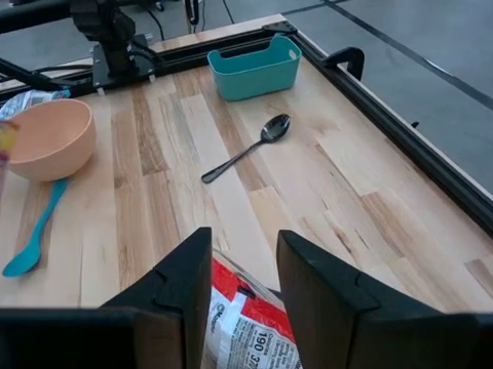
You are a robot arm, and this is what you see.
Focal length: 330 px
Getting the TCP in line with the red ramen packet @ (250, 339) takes 1cm to the right and 11cm down.
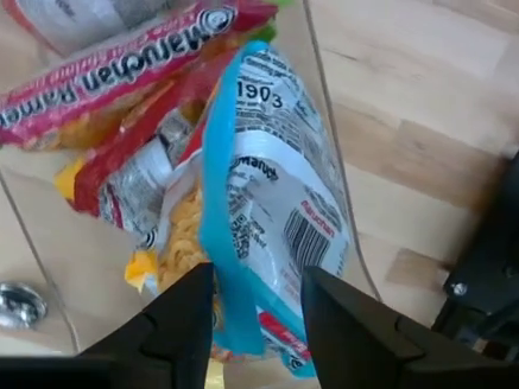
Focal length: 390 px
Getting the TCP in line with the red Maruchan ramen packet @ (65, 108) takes 8cm to the left and 4cm up.
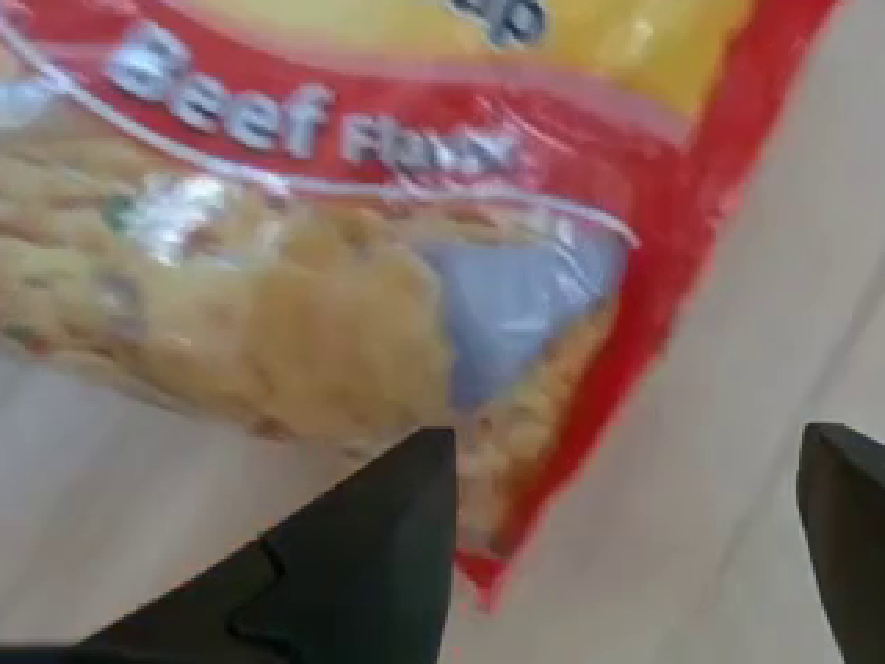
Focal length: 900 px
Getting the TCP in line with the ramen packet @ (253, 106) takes 5cm to the left and 4cm up.
